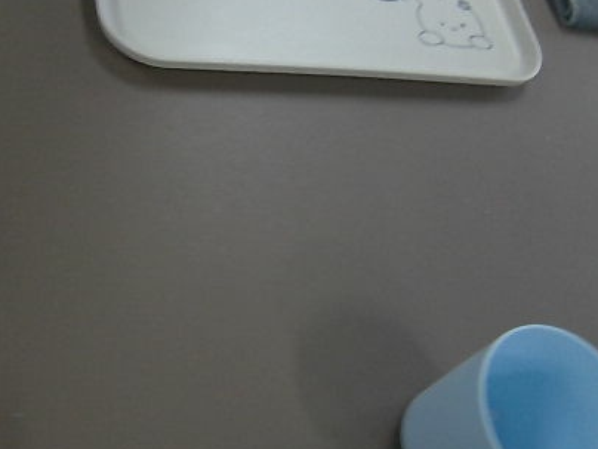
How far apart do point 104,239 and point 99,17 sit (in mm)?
136

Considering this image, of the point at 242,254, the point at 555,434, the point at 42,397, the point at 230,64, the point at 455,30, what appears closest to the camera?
the point at 42,397

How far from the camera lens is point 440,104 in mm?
441

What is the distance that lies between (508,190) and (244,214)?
0.168m

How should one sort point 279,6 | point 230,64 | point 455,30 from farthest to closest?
1. point 455,30
2. point 279,6
3. point 230,64

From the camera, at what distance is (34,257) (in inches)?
12.62

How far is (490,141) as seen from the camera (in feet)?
1.450

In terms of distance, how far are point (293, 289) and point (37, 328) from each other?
0.129 meters

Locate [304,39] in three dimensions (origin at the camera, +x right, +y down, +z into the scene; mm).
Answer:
(3, -113, 424)

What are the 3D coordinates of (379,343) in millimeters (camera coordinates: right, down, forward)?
(42, 62, 362)

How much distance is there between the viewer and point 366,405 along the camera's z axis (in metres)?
0.346

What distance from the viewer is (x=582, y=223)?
17.24 inches

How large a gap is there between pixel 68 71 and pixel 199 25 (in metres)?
0.083

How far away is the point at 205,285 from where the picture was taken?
34.4 cm

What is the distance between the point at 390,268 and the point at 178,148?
133 mm

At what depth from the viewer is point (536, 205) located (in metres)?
0.432

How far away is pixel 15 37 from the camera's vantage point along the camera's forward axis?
1.199ft

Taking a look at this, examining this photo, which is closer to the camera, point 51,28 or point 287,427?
point 287,427

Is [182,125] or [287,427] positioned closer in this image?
[287,427]

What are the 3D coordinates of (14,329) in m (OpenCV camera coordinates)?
(-0.130, 0.048, 0.304)

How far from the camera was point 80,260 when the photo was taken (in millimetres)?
327

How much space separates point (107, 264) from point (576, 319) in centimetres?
26.5

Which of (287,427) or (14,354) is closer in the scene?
(14,354)
